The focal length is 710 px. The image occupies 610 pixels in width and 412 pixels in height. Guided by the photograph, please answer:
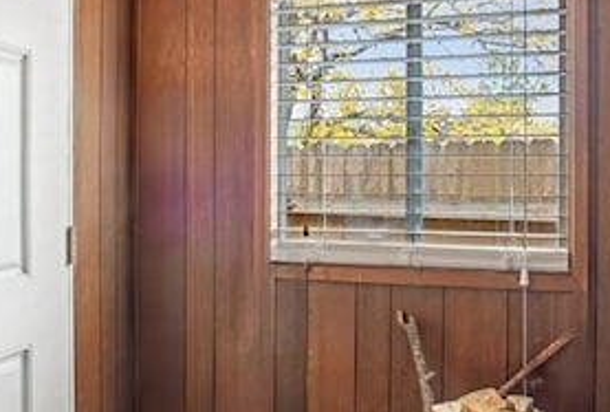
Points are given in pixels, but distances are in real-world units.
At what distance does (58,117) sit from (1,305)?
52 centimetres

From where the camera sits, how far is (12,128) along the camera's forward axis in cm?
171

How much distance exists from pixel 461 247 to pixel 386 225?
23 centimetres

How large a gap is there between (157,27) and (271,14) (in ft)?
1.28

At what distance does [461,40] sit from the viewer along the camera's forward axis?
2083 mm

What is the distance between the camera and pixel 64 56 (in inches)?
75.0

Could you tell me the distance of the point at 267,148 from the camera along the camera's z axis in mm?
2211

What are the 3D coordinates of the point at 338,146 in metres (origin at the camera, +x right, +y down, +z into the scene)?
(0.10, -0.19, 2.20)

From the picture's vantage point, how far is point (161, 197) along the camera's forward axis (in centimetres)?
231

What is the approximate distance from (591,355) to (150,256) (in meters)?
1.35

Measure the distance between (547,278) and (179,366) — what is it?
117 centimetres

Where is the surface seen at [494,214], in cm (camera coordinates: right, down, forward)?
(54, 2, 209)

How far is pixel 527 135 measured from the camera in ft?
6.74

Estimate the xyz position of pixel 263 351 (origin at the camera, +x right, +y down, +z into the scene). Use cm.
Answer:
(-14, 45, 226)

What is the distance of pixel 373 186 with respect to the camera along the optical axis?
217 centimetres

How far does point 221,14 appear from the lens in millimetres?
2222

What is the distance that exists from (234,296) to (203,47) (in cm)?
80

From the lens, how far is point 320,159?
222 cm
